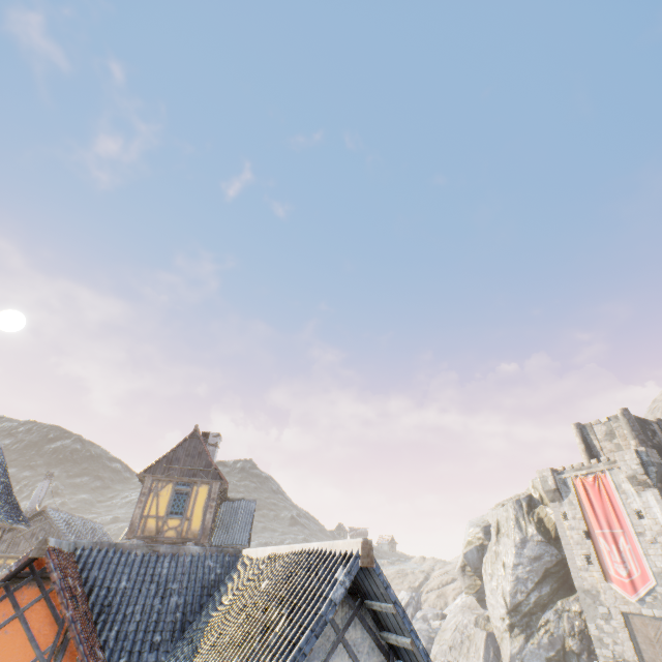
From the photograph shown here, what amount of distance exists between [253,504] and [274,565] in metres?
19.9

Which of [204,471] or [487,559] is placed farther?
[487,559]

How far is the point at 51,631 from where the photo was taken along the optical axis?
21.0ft

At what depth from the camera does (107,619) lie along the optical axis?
304 inches

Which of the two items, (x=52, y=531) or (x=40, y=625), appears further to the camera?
(x=52, y=531)

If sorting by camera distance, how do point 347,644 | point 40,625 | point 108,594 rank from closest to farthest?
point 347,644 → point 40,625 → point 108,594

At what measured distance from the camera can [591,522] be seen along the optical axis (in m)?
28.5

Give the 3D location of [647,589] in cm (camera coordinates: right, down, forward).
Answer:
(2318, 1893, 2428)

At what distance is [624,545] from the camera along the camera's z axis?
85.7 ft

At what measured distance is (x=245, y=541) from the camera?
2156cm

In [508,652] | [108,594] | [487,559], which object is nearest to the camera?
[108,594]

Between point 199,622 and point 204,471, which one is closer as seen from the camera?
point 199,622

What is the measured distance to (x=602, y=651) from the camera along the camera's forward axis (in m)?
25.6

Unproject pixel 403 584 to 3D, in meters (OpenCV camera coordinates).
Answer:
(14.55, 50.68, 66.06)

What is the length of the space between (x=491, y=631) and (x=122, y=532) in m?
81.2

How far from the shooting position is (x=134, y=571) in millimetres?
8867

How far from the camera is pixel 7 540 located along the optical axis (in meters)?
22.9

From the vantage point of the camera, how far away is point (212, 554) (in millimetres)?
10016

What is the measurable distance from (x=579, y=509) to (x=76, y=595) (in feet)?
122

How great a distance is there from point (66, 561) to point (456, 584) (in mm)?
73107

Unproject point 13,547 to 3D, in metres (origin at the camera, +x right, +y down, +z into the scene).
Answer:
(-21.82, 14.91, 22.78)

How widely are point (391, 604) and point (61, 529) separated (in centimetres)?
2955

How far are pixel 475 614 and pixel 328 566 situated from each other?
47672 mm
